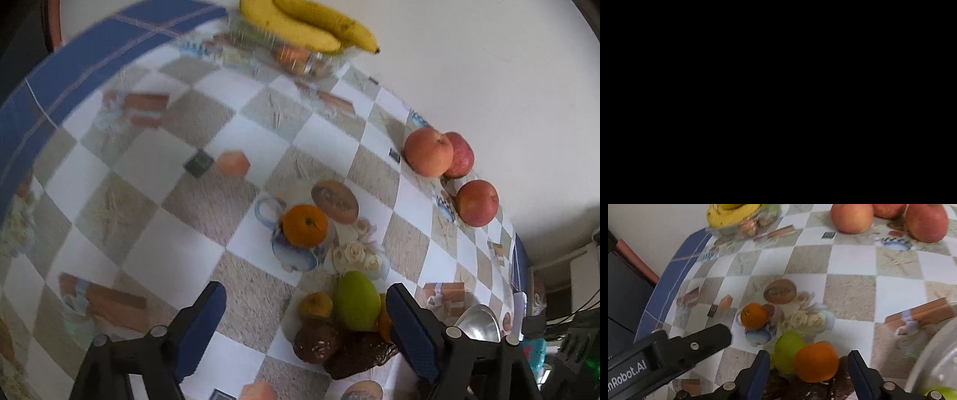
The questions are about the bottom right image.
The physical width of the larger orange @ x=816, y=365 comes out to 4 cm.
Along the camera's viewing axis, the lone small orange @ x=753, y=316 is 21 cm out.
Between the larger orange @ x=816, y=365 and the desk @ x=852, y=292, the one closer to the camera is the larger orange.
